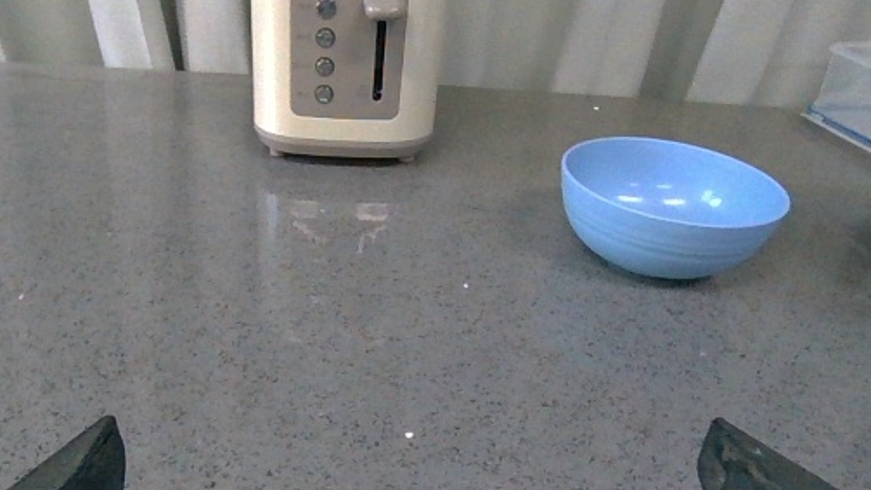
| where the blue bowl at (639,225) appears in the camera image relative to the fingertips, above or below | above |
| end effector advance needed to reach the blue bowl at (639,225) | 10.9 inches |
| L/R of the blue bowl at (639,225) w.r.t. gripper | right |
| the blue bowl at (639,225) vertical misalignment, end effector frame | down 3.5 inches |
